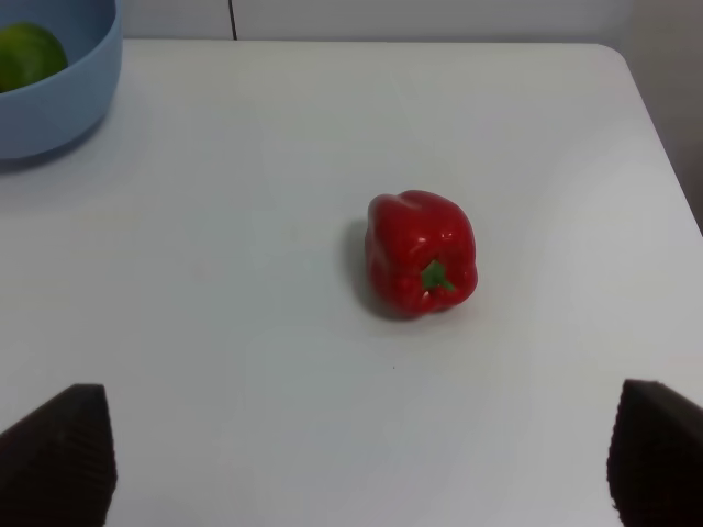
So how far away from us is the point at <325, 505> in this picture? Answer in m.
about 0.373 metres
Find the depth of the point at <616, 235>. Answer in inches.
about 19.6 inches
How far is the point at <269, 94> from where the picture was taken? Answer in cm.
about 61.5 centimetres
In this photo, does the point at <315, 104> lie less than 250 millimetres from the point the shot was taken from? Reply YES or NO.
NO
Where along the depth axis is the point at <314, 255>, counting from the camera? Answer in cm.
about 49.1 centimetres
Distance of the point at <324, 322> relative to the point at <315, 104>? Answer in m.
about 0.242 metres
